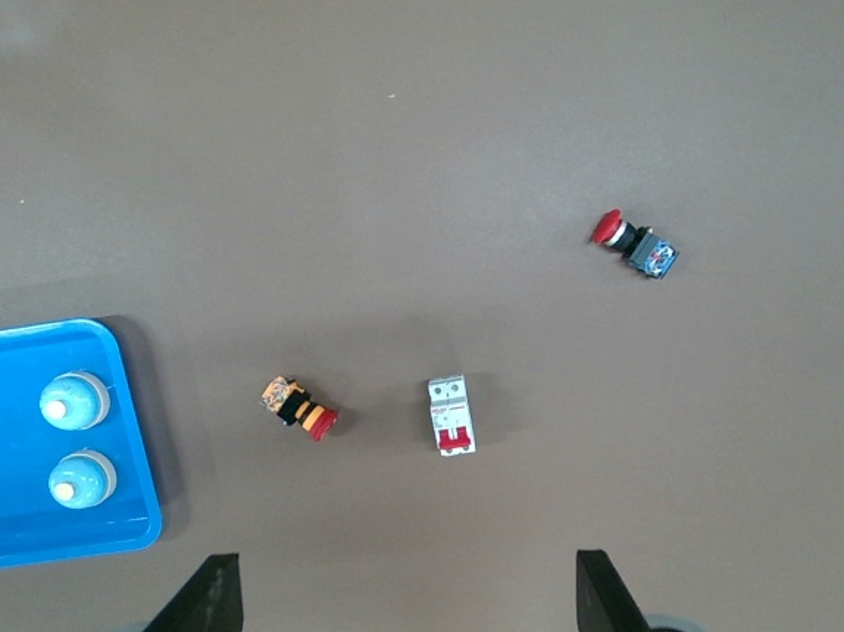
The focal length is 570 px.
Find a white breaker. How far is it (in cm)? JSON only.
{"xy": [452, 418], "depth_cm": 55.1}
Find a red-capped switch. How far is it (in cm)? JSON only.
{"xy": [634, 243], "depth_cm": 55.4}
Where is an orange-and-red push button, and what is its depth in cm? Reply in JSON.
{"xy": [299, 407], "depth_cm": 59.5}
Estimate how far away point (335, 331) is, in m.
0.61
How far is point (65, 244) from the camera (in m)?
0.60
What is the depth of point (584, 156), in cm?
56.6
